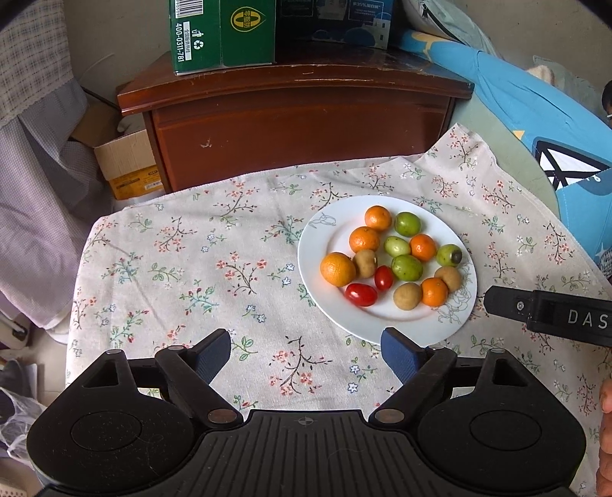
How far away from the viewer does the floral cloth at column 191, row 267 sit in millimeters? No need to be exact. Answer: 297 mm.
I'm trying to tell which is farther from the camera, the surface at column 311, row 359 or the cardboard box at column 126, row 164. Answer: The cardboard box at column 126, row 164.
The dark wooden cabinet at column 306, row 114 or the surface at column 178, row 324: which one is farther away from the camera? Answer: The dark wooden cabinet at column 306, row 114.
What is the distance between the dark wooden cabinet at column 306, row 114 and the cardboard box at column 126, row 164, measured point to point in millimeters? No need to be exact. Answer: 328 mm.
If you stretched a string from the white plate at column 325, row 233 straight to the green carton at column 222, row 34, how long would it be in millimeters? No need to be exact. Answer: 254 mm.
